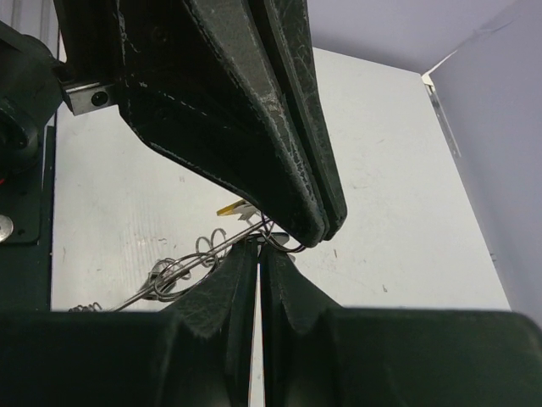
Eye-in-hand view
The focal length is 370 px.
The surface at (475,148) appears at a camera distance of 29.6 inches.
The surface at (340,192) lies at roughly 4.5 inches from the camera.
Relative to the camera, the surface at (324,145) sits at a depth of 4.4 inches.
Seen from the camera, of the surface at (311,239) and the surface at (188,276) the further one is the surface at (188,276).
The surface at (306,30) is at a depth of 4.3 inches.
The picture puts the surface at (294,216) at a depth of 4.4 inches.
